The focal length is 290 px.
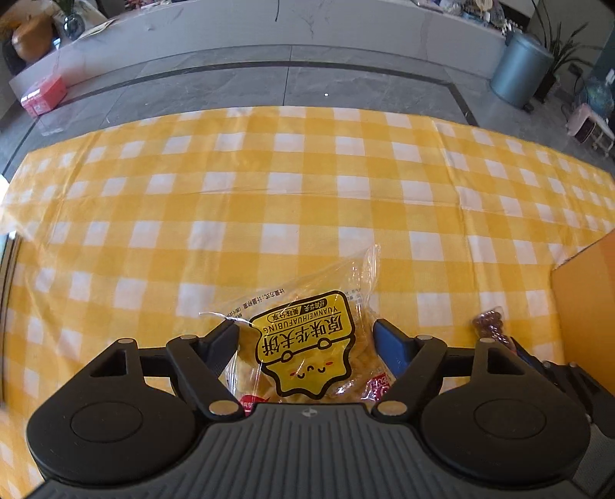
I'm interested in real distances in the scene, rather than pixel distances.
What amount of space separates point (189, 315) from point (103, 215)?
0.482 feet

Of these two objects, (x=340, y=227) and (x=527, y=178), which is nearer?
(x=340, y=227)

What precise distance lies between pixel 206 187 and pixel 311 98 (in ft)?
2.775

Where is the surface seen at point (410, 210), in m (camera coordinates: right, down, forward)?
(0.090, -0.041, 0.244)

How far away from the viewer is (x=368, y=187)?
0.828 ft

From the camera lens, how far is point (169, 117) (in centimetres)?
29.1

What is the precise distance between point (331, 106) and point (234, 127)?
0.751 metres

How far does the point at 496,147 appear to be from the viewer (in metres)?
0.295

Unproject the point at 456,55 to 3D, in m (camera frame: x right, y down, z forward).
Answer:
(0.752, -1.032, 1.065)

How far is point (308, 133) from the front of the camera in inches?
10.98

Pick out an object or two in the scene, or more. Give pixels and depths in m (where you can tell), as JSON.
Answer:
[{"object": "clear crinkly snack bag", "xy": [307, 341]}, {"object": "grey cylindrical bin", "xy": [518, 69], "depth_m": 0.885}]

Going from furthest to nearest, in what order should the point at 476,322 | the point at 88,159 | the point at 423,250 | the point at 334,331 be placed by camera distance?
the point at 88,159 → the point at 423,250 → the point at 476,322 → the point at 334,331

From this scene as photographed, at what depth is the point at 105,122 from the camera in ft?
2.922

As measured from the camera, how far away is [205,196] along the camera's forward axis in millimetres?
242

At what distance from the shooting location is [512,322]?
0.204 meters

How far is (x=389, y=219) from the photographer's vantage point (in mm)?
240

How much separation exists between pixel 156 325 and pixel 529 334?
0.318 meters
